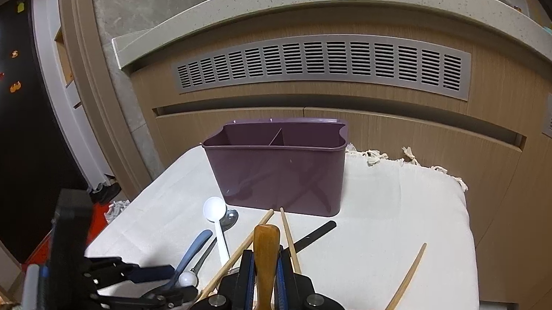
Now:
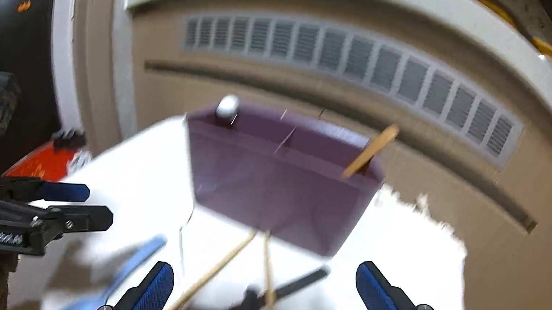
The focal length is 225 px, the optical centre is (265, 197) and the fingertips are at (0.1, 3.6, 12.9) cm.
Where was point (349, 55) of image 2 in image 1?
[307, 57]
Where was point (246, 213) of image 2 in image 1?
[264, 200]
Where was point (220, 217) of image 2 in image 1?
[246, 209]
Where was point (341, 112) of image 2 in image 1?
[318, 105]
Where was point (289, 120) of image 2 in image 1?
[277, 121]
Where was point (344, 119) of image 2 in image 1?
[321, 110]
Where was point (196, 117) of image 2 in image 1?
[209, 142]
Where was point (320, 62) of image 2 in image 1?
[288, 70]
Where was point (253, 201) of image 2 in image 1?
[267, 190]
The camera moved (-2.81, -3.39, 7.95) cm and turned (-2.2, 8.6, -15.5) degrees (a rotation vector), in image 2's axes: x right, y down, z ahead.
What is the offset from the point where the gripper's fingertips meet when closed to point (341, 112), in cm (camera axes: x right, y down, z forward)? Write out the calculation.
In image 1: (318, 105)
Lens distortion: small
Without the rotation = (318, 105) rotated by (2.2, -8.6, 15.5) degrees = (307, 111)
Parallax in x = 307 - 341 = -34 px
Pixels from centre = 307 - 265 = 42 px
Depth = (focal length * move right - pixels from centre * move ahead) / parallax = (225 * (-2.81) - 42 * 7.95) / (-34) = (-632.25 - 333.9) / (-34) = -966.15 / (-34) = 28.4 cm
Right of the camera: about 10.6 cm
Down from the camera: about -11.8 cm
From the fingertips = (right, down, depth) - fingertips = (10.6, -11.8, 28.4) - (0.1, 3.6, 12.9) = (10.5, -15.4, 15.5) cm
Is that point where the fingertips would close? no
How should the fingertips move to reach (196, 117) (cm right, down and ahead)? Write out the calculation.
In image 1: (209, 142)
Lens distortion: small
Without the rotation = (209, 142) rotated by (2.2, -8.6, 15.5) degrees = (190, 112)
Parallax in x = 190 - 196 = -6 px, too small to triangulate
Depth by eye: about 21.4 cm
Right of the camera: about -7.1 cm
Down from the camera: about -8.3 cm
From the fingertips = (right, down, depth) - fingertips = (-7.1, -8.3, 21.4) - (0.1, 3.6, 12.9) = (-7.2, -11.9, 8.5) cm
Is that point where the fingertips would close? no
